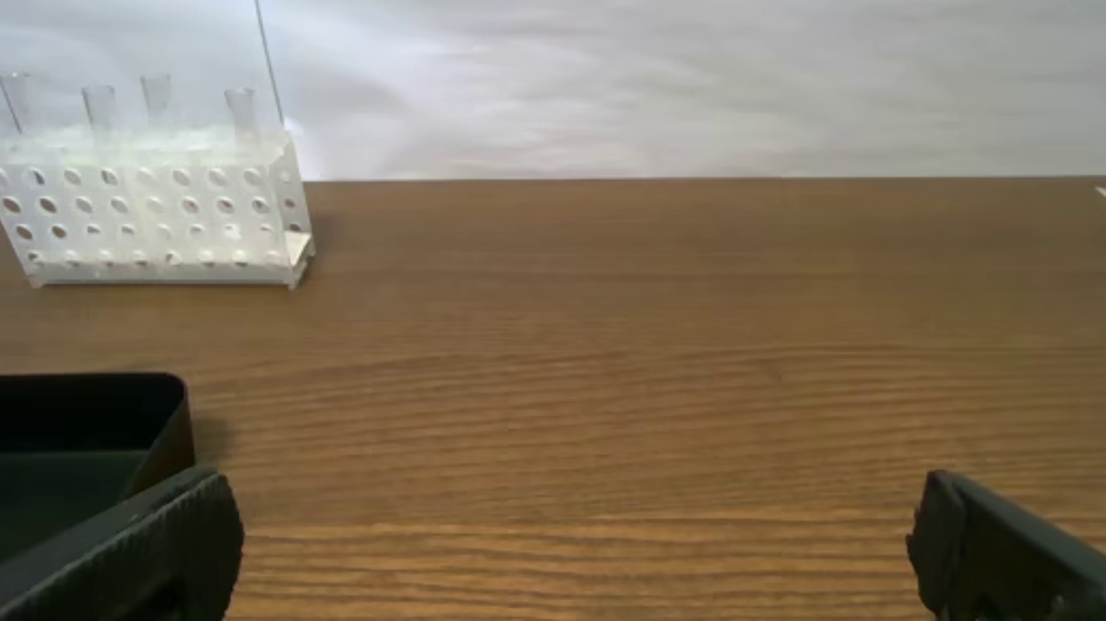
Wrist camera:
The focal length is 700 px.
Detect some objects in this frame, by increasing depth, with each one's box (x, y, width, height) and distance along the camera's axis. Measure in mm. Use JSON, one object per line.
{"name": "clear test tube", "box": [224, 87, 34, 58], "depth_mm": 533}
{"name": "clear test tube", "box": [81, 85, 34, 56], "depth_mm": 538}
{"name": "clear test tube", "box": [141, 73, 34, 59], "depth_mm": 559}

